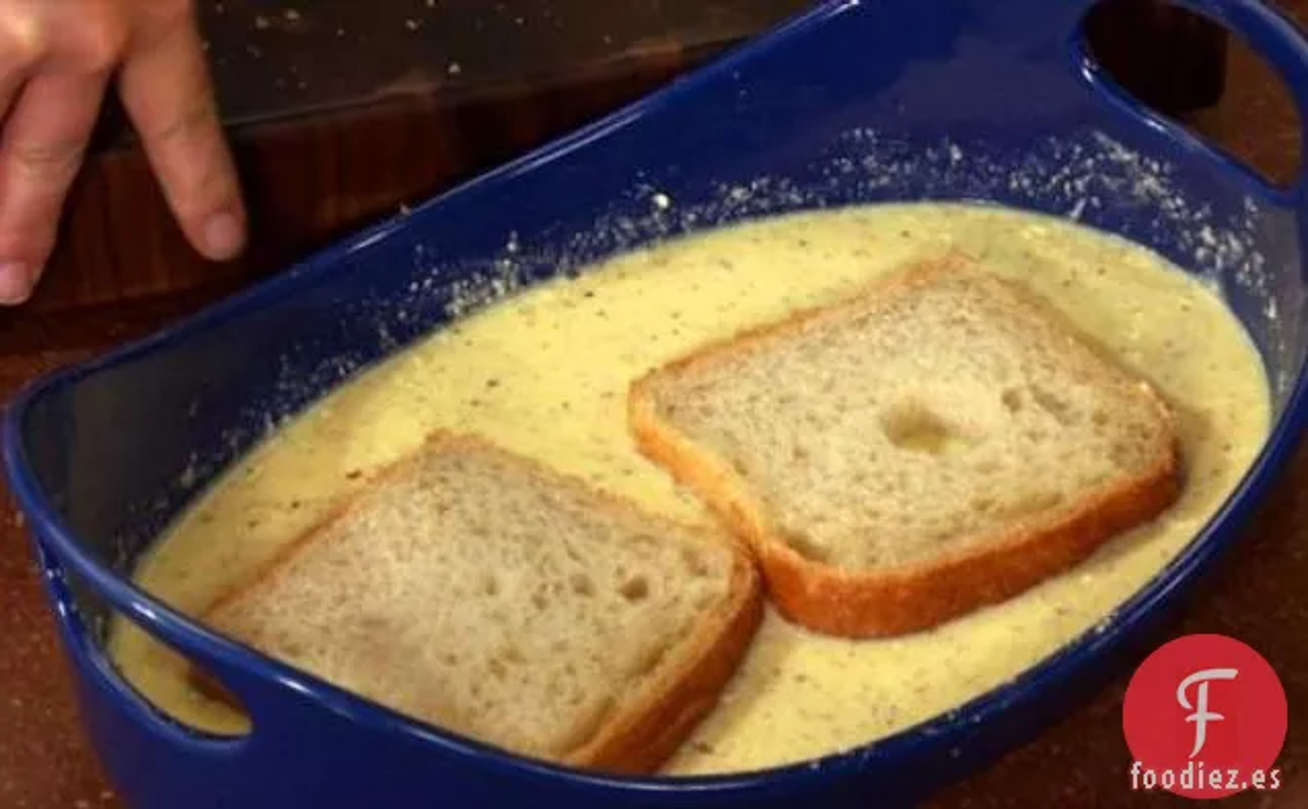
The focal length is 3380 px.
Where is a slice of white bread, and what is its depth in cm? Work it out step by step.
Location: (509, 608)
Edge pixels: (221, 600), (747, 641)
Size in the image = √((747 - 221)² + (641 - 600)²) = 528 px
Real size ≈ 11.5 cm
Depth = focal length · real size / size in the image = 3380 · 11.5 / 528 = 73.6 cm
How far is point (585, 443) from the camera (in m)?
0.795
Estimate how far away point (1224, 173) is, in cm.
82.3
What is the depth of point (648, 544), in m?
0.751
